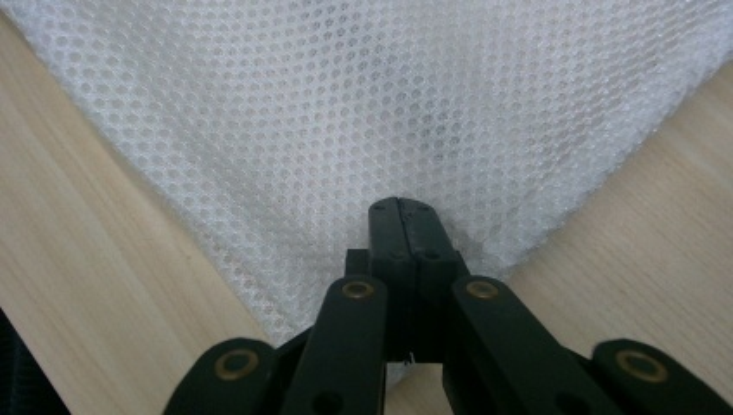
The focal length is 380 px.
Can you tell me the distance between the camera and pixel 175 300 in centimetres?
12.0

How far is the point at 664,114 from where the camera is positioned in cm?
9.7

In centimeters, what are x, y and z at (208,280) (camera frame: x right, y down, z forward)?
(-5.0, 2.4, 11.9)

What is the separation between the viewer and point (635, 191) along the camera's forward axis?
108 mm

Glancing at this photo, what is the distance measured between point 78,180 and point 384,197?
0.110 metres

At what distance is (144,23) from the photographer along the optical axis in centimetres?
11.7

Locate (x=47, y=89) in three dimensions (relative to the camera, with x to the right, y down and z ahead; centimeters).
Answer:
(-11.6, -4.3, 13.6)

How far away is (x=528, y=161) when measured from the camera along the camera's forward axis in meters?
0.099

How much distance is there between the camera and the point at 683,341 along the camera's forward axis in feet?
0.334

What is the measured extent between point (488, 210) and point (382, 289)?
4.7 centimetres

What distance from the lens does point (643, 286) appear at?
0.105 meters

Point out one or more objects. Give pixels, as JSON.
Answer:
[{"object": "flat mesh", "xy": [372, 111]}]

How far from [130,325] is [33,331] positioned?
1.37 inches

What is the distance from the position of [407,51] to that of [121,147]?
0.086 metres

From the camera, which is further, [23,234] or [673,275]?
[23,234]

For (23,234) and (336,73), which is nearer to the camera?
(336,73)

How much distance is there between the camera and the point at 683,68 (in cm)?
9.5
